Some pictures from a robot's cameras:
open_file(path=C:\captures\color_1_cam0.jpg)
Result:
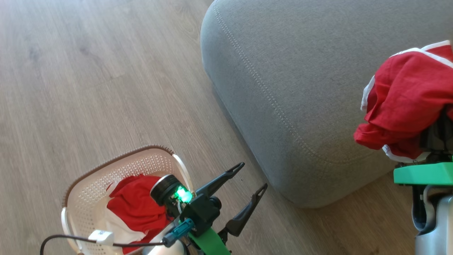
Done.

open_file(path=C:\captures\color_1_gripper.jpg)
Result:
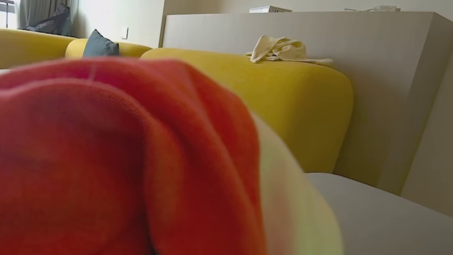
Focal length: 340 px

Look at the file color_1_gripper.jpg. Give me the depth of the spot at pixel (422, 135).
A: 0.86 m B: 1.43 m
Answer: B
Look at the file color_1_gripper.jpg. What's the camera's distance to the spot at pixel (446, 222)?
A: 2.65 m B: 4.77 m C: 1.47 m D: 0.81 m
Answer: D
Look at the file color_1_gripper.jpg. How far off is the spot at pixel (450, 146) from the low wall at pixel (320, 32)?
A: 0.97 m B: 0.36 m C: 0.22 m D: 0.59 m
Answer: D
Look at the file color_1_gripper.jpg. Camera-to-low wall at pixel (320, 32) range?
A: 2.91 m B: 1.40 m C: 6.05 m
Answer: B
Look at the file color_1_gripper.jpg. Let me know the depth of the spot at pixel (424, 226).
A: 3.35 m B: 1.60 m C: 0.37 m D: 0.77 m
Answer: D
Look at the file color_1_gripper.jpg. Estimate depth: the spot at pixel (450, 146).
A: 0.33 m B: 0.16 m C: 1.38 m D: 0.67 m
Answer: C
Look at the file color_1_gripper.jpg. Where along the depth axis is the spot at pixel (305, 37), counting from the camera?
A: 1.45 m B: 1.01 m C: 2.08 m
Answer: A
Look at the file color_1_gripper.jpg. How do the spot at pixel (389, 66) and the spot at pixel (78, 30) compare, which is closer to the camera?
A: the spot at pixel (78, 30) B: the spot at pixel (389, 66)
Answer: B
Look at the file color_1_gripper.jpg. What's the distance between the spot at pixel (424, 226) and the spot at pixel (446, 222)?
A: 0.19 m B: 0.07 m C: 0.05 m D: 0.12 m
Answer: B
